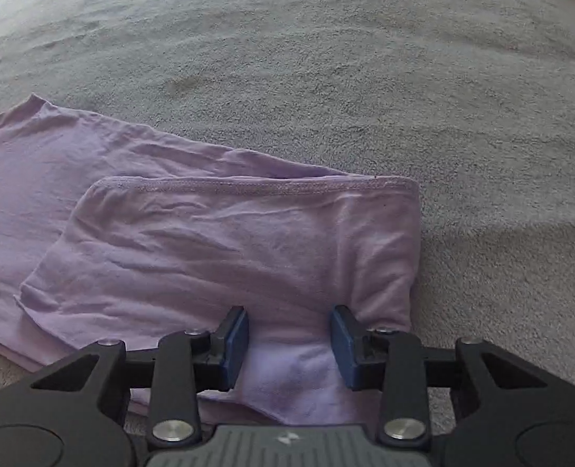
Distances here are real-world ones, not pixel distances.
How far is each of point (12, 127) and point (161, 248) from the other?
0.699 ft

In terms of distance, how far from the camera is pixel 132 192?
0.191m

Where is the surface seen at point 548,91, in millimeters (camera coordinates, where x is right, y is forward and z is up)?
(189, 224, 101)

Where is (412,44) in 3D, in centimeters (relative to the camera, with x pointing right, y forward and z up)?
(9.7, 26.8, 14.5)

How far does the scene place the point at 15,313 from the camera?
0.545 feet

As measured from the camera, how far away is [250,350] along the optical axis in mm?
136

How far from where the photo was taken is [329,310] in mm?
141

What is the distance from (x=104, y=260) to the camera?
174mm

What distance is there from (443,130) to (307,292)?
5.22 inches

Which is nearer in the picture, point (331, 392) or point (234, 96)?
point (331, 392)

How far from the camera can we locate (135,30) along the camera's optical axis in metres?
0.330

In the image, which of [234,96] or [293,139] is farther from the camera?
[234,96]

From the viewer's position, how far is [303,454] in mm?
53

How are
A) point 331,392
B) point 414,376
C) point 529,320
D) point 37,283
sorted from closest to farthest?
point 414,376 < point 331,392 < point 529,320 < point 37,283

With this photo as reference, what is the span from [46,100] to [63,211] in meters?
0.158

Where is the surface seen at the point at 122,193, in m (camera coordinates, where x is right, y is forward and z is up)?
(-0.086, 0.192, 0.020)

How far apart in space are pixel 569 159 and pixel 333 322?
183mm

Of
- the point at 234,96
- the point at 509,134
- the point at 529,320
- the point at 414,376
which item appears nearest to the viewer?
the point at 414,376

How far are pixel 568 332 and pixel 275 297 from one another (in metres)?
0.131

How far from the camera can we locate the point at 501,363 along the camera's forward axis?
7.5 cm

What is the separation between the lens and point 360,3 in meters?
0.305

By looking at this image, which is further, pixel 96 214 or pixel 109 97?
pixel 109 97

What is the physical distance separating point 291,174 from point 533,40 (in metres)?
0.262
